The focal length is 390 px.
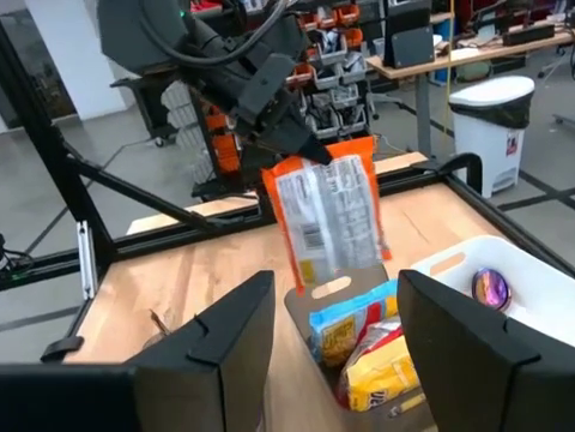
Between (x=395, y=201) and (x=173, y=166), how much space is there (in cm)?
325.1

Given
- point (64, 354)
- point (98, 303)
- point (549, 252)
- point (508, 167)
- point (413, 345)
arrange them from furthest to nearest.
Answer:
point (508, 167) > point (98, 303) > point (64, 354) > point (549, 252) > point (413, 345)

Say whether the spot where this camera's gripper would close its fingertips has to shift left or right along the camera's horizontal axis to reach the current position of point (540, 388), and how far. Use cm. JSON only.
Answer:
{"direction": "right", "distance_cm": 2.1}

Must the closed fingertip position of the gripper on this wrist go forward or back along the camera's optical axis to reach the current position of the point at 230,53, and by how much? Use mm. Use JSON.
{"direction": "forward", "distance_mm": 223}

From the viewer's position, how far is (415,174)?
0.842 meters

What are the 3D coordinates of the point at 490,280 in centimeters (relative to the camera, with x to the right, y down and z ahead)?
(26.5, 8.4, 49.6)

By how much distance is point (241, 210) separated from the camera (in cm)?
86.1

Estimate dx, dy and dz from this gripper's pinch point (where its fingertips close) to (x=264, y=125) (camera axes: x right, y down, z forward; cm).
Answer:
(-3.4, -10.0, 24.0)

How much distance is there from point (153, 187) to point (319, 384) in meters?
3.177

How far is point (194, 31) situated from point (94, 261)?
22.69 inches

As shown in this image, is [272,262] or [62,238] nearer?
[272,262]

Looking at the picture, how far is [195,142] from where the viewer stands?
9.454ft

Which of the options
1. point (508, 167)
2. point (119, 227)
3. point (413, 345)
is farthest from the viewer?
point (119, 227)

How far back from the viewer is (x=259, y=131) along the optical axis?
35.4 centimetres

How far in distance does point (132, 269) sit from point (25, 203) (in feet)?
11.859

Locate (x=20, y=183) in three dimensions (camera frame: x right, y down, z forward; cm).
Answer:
(-290.4, -35.9, 426.5)

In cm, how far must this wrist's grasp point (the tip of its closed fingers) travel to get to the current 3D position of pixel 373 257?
30.5

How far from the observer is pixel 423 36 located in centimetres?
215.7

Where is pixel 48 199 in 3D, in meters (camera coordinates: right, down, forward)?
(-2.231, -0.151, 3.653)

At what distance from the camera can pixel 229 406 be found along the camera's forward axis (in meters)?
0.064

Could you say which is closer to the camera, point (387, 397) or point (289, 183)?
point (387, 397)

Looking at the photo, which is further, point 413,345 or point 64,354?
point 64,354

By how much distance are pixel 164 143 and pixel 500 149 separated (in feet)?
11.458

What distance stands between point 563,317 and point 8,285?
38.74 inches

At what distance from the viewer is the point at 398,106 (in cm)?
412.7

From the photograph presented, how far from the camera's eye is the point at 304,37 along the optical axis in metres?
0.378

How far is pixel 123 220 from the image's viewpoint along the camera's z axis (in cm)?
295.2
